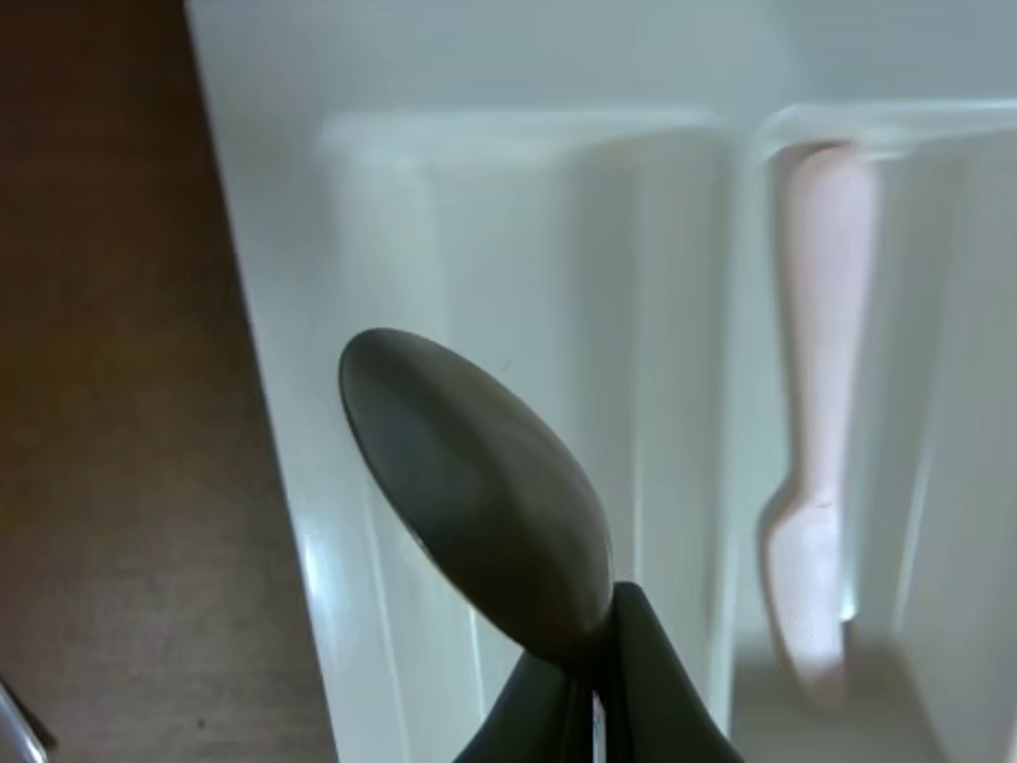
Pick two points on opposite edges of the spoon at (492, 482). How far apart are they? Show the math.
Real size ≈ 1.9 cm
Edge pixels: (419, 542), (552, 435)
Apparent size = √((552 − 419)² + (542 − 435)²) = 171 px
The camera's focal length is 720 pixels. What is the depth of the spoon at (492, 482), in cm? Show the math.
Depth = focal length × real size / apparent size = 720 × 1.9 / 171 = 8.0 cm
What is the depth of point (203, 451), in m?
0.195
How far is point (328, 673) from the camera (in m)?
0.166
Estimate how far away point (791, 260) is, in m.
0.186
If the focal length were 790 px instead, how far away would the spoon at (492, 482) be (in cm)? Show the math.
Depth = focal length × real size / apparent size = 790 × 1.9 / 171 = 8.8 cm
